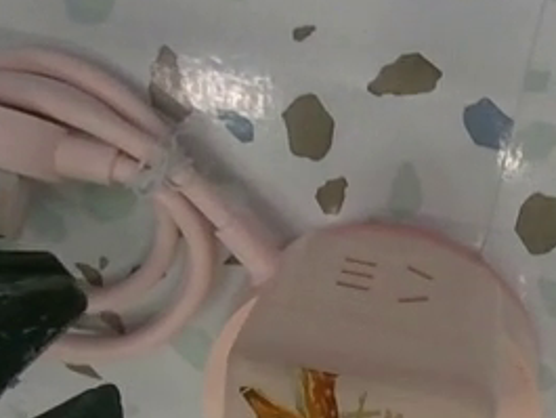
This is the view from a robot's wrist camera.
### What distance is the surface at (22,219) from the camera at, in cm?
27.0 centimeters

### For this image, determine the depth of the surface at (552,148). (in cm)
22.2 centimeters

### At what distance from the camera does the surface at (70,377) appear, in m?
0.294 meters

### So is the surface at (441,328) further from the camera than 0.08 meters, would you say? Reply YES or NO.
YES

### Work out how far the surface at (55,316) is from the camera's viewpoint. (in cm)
21.9 centimeters

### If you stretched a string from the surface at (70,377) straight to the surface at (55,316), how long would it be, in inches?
3.3 inches

